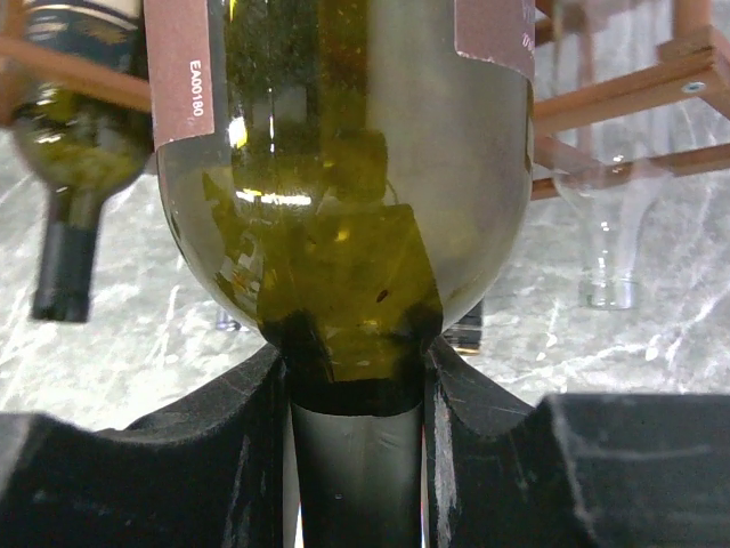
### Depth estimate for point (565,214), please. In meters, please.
That's 0.403 meters.

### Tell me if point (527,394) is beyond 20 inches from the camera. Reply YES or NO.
NO

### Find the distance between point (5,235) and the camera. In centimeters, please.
46.9 centimeters, roughly.

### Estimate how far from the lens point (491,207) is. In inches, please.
That's 3.2 inches.

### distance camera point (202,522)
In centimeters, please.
Estimated at 6.3 centimeters.

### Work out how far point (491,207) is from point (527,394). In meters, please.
Estimated: 0.347 meters.

